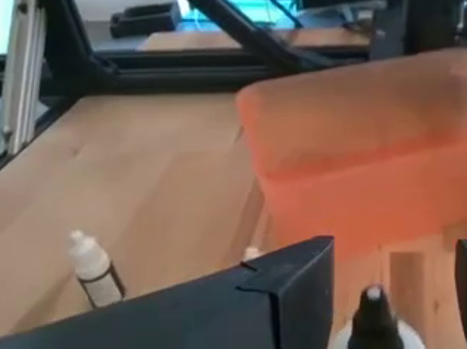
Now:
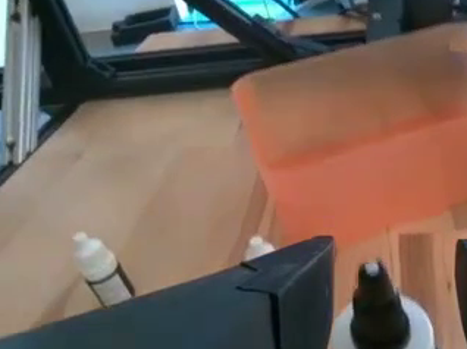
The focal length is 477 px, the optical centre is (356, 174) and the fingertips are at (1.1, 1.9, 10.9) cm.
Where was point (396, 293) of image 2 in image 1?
[393, 319]
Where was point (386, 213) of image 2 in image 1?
[380, 230]
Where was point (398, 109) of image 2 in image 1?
[397, 129]
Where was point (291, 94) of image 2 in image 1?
[294, 107]
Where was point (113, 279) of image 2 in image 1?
[105, 278]
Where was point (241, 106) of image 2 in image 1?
[244, 115]
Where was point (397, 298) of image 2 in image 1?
[394, 324]
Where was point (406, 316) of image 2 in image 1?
[401, 341]
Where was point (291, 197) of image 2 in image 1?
[287, 209]
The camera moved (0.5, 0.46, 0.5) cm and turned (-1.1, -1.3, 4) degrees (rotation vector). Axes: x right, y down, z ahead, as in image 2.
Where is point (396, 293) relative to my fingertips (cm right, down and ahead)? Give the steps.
In image 1: (393, 319)
Lens distortion: small, but the point shifts too little to triangulate reliably
Depth ≈ 11.5 cm
Right of the camera = (x - centre x) · depth / focal length = (396 - 356) · 11.5 / 477 = 1.0 cm
Down from the camera = (y - centre y) · depth / focal length = (293 - 174) · 11.5 / 477 = 2.9 cm
From the fingertips = (right, down, depth) - fingertips = (1.0, 2.9, 11.5) - (1.1, 1.9, 10.9) = (-0.1, 1.0, 0.6) cm
Between the fingers? maybe
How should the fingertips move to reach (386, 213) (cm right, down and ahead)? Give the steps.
In image 1: (380, 230)
Lens distortion: small
Without the rotation = (380, 230) rotated by (1.1, 1.3, -4) degrees = (394, 219)
Parallax in x = 394 - 386 = 8 px, too small to triangulate
Depth ≈ 27.4 cm
Right of the camera = (x - centre x) · depth / focal length = (386 - 356) · 27.4 / 477 = 1.7 cm
Down from the camera = (y - centre y) · depth / focal length = (213 - 174) · 27.4 / 477 = 2.2 cm
From the fingertips = (right, down, depth) - fingertips = (1.7, 2.2, 27.4) - (1.1, 1.9, 10.9) = (0.6, 0.3, 16.5) cm
Between the fingers? no
